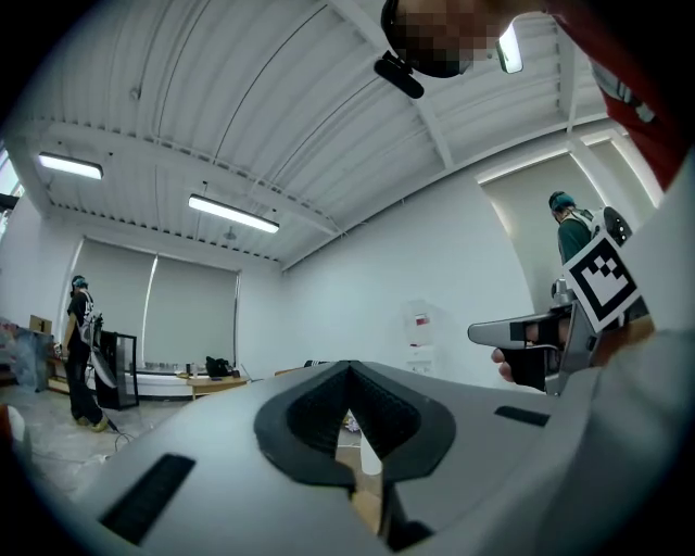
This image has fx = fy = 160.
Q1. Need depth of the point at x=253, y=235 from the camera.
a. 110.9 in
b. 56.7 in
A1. a

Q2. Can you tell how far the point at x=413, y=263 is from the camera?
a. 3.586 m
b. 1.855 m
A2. b

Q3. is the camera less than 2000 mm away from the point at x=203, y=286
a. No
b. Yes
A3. a

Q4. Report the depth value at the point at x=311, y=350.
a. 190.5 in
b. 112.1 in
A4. b

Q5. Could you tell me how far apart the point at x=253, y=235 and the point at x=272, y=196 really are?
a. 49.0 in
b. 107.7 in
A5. a

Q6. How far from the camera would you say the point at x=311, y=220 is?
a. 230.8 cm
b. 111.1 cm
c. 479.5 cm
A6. a

